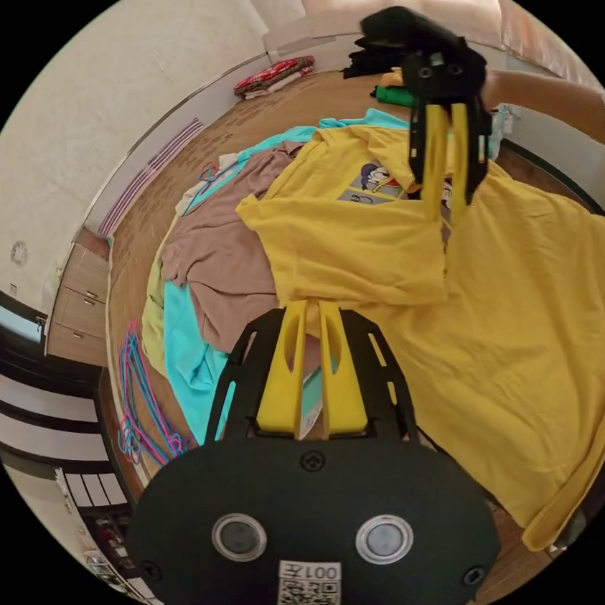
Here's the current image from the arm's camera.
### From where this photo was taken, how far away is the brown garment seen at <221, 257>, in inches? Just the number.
14.4

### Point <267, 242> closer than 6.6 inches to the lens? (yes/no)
No

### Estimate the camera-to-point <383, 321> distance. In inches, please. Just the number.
7.7

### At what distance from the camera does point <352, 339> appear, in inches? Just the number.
3.6

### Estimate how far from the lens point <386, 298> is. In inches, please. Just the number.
7.6

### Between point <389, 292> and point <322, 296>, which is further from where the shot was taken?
point <322, 296>

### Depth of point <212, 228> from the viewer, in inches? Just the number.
16.8

